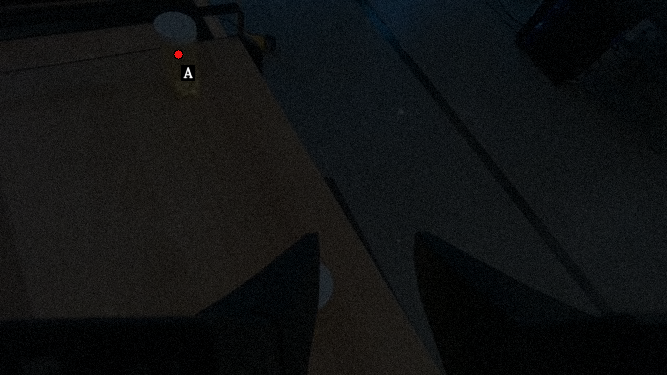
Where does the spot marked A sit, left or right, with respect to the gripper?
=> Left
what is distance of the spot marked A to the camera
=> Approximately 9.5 inches
